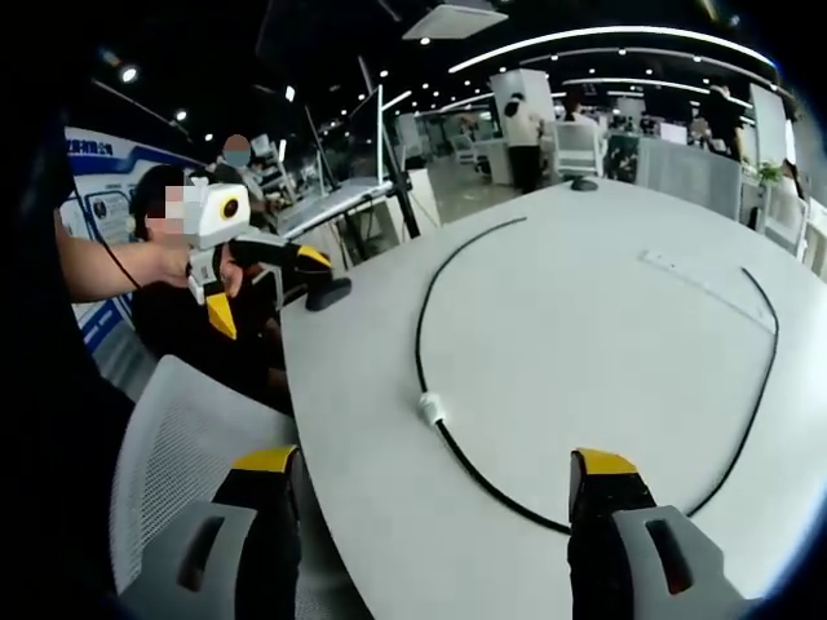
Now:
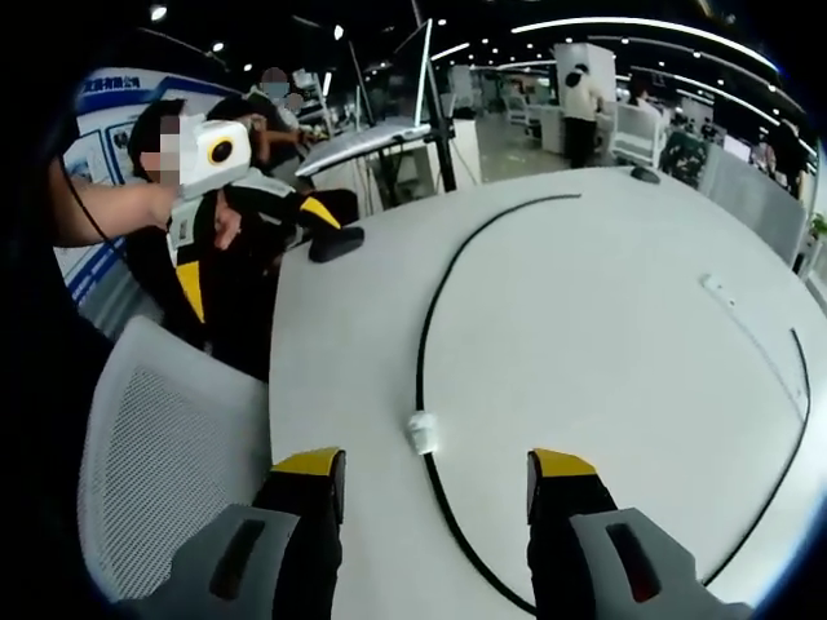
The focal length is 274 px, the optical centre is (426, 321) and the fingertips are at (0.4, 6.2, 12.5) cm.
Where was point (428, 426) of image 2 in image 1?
[434, 401]
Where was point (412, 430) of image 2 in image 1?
[423, 407]
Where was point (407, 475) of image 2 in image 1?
[424, 441]
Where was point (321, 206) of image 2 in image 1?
[315, 252]
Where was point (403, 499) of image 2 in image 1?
[426, 460]
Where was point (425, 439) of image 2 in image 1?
[434, 411]
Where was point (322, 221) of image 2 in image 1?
[320, 264]
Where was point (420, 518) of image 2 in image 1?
[440, 469]
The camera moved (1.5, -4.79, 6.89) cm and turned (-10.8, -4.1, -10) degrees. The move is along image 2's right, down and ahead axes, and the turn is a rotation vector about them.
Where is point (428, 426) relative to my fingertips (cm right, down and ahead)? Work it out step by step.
In image 1: (434, 401)
Lens distortion: small
Corrected for the turn = (434, 401) rotated by (10.8, 4.1, 10) degrees = (444, 349)
Parallax in y = 349 − 426 = -77 px
Pixels from centre = 349 − 321 = 28 px
Depth = (focal length × move down − pixels from centre × move ahead) / parallax = (274 × (-4.79) − 28 × 6.89) / (-77) = (-1312.46 − 192.92) / (-77) = -1505.38 / (-77) = 19.6 cm
Right of the camera ≈ 0.1 cm
Down from the camera ≈ 7.9 cm
Offset = (right, down, depth) − fingertips = (0.1, 7.9, 19.6) − (0.4, 6.2, 12.5) = (-0.3, 1.7, 7.1) cm
Between the fingers? no
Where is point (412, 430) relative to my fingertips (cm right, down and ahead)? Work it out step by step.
In image 1: (423, 407)
Lens distortion: small
Corrected for the turn = (423, 407) rotated by (10.8, 4.1, 10) degrees = (432, 353)
Parallax in y = 353 − 430 = -77 px
Pixels from centre = 353 − 321 = 32 px
Depth = (focal length × move down − pixels from centre × move ahead) / parallax = (274 × (-4.79) − 32 × 6.89) / (-77) = (-1312.46 − 220.48) / (-77) = -1532.94 / (-77) = 19.9 cm
Right of the camera ≈ -1.1 cm
Down from the camera ≈ 8.5 cm
Offset = (right, down, depth) − fingertips = (-1.1, 8.5, 19.9) − (0.4, 6.2, 12.5) = (-1.5, 2.3, 7.4) cm
Between the fingers? no
